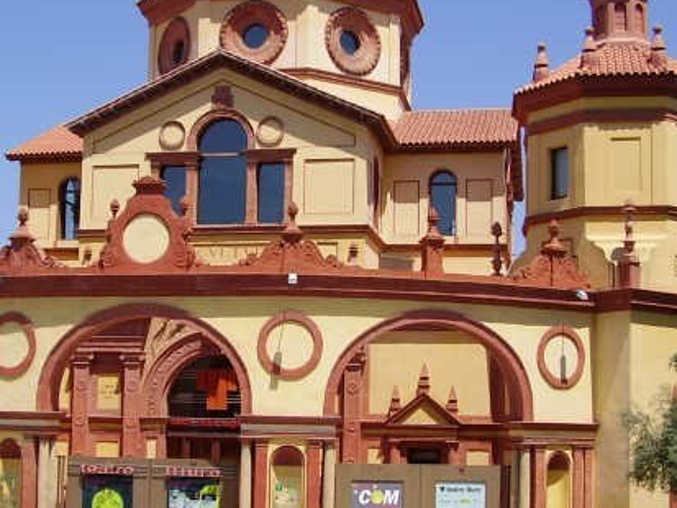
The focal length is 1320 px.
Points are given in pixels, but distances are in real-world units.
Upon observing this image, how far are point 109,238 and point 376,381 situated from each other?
12.0 meters

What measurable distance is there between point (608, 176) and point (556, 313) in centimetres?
539

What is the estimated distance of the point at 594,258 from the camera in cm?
3834

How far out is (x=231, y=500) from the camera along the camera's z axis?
3379 cm

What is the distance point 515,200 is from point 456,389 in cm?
1055

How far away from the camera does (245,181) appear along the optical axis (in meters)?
42.8

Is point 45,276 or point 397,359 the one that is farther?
point 397,359

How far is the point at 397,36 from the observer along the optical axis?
48.0 m

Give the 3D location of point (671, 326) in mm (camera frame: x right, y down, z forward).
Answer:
(9151, 2018, 36828)

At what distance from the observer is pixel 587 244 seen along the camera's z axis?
127ft

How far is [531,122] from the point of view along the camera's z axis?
4106 cm

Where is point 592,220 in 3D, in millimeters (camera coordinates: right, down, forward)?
(7424, -976, 39094)

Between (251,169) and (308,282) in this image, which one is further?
(251,169)

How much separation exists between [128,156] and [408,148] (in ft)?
32.1

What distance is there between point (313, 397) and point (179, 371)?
11339mm

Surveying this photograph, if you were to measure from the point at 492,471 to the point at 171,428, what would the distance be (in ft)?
41.0

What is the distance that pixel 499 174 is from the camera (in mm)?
46393

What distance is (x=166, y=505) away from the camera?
3393 centimetres

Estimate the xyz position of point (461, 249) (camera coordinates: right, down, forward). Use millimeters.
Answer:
(4246, -137, 45925)

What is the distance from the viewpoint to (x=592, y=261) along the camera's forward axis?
38363 mm

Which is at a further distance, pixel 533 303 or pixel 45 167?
pixel 45 167
